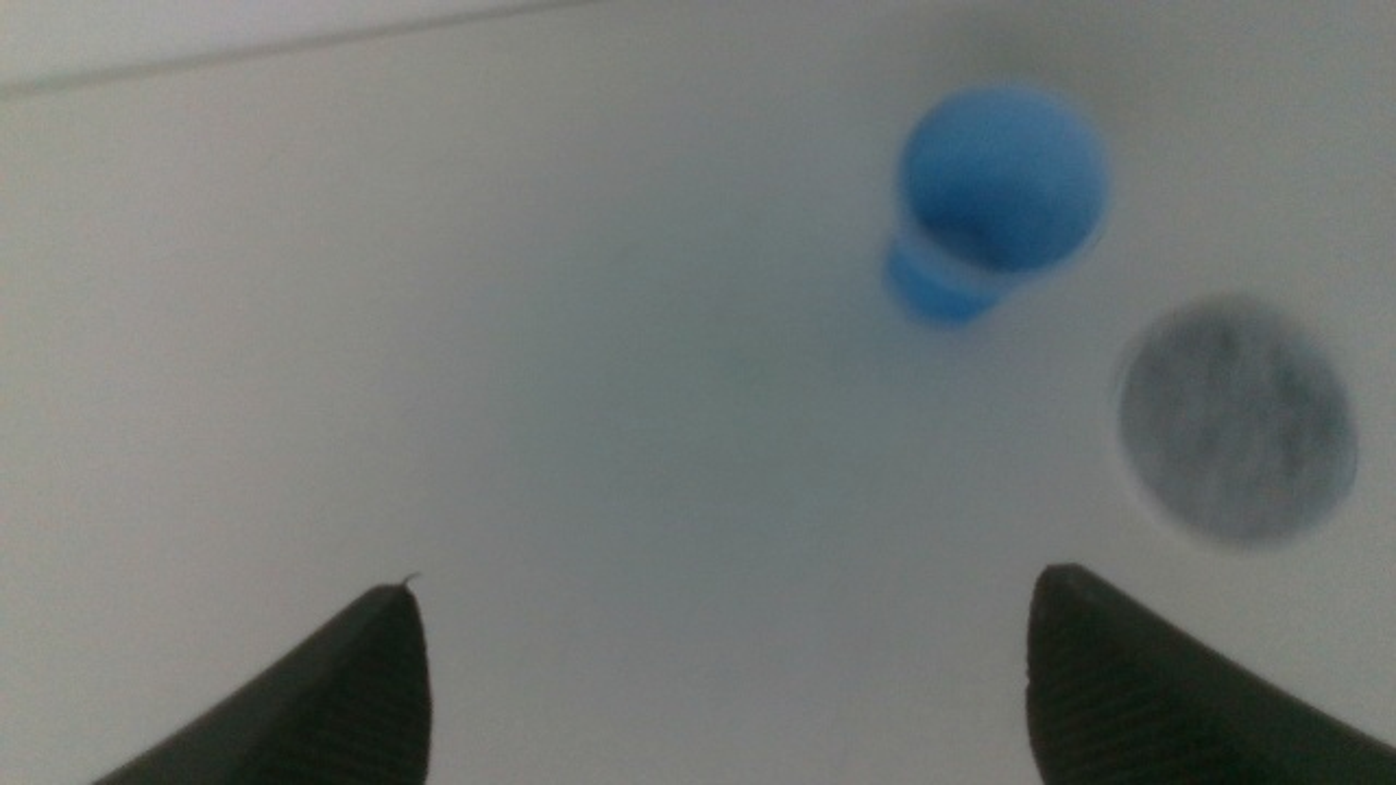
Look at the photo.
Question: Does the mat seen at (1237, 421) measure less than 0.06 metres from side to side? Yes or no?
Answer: No

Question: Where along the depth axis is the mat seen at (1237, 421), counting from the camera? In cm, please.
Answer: Depth: 36.9 centimetres.

